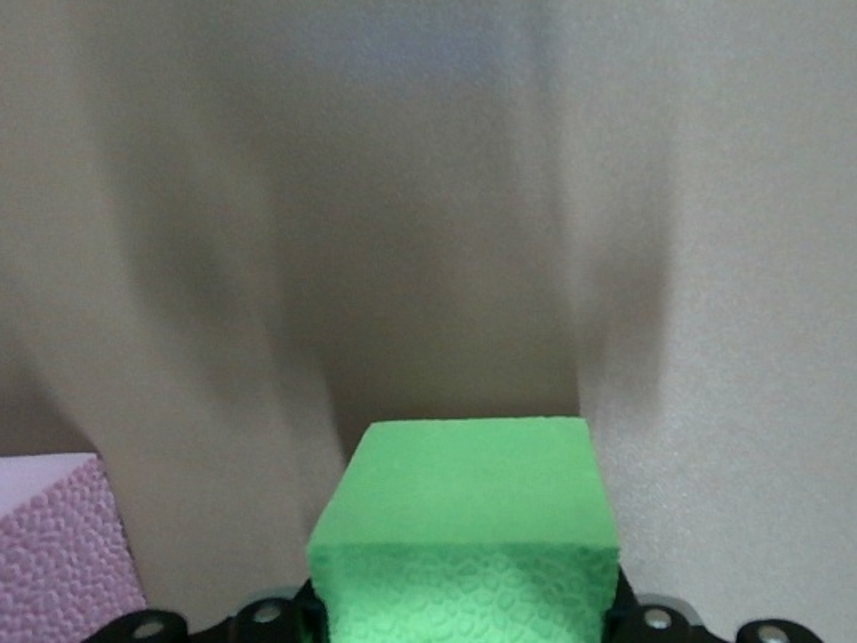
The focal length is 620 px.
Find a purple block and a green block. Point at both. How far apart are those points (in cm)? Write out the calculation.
Purple block: at (69, 578), depth ≈ 17.4 cm
Green block: at (464, 546), depth ≈ 11.5 cm
Offset across the image ≈ 12.0 cm
Depth offset = 17.4 − 11.5 = 5.9 cm
Distance = √(offset across the image² + depth offset²) = √(12.0² + 5.9²) = 13.4 cm
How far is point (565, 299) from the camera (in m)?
0.165
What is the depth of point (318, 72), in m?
0.149
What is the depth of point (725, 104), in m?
0.148
